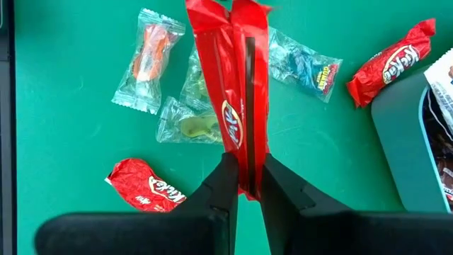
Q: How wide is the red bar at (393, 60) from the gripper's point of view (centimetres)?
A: around 2.4 cm
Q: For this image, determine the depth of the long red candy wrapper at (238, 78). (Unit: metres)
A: around 0.082 m
